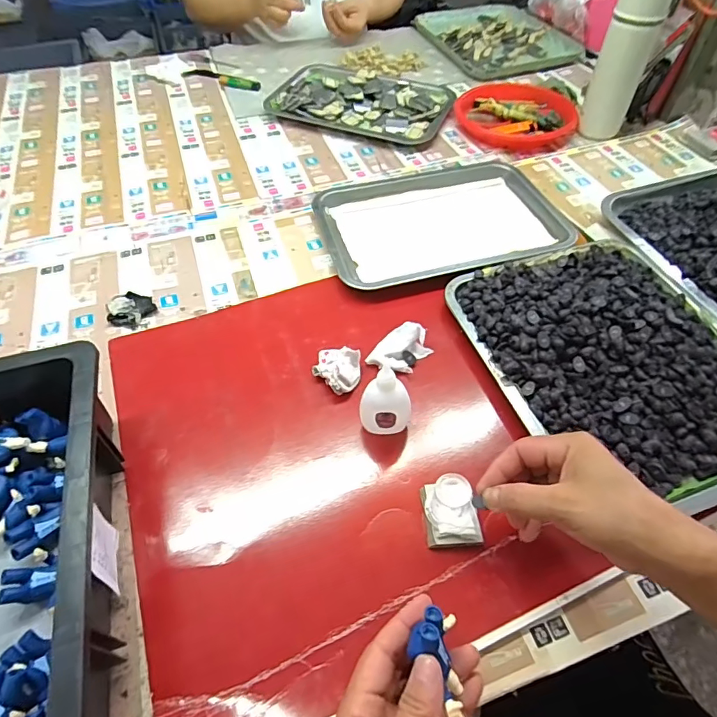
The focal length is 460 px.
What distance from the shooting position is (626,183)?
2.212ft

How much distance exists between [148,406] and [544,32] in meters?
1.09

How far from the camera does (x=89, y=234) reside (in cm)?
62.3

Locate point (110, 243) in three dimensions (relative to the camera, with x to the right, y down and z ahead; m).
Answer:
(-0.331, -0.154, 0.618)

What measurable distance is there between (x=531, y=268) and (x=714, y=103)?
19.11 inches

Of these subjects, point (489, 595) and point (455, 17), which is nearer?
point (489, 595)

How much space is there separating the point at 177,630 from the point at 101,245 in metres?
0.49

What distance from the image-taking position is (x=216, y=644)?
337mm

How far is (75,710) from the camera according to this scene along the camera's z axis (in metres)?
0.24

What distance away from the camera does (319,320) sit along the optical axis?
1.720 ft

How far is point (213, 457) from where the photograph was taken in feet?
1.41

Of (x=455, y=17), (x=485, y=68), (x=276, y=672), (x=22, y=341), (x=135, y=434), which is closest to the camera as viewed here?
(x=276, y=672)

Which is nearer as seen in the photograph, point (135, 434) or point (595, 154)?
point (135, 434)

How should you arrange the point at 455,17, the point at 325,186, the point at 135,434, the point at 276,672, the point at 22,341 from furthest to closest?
the point at 455,17
the point at 325,186
the point at 22,341
the point at 135,434
the point at 276,672

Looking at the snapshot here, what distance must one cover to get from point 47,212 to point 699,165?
0.95 meters

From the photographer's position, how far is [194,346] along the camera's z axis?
507 mm

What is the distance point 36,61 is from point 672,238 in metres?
1.71

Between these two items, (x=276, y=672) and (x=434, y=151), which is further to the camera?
(x=434, y=151)

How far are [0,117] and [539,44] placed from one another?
1.05 metres

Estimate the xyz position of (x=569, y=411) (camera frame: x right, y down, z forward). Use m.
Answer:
(0.196, 0.049, 0.431)

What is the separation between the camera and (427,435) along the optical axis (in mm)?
436

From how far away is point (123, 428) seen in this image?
0.45m

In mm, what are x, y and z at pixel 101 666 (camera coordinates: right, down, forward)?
(-177, 212, 320)
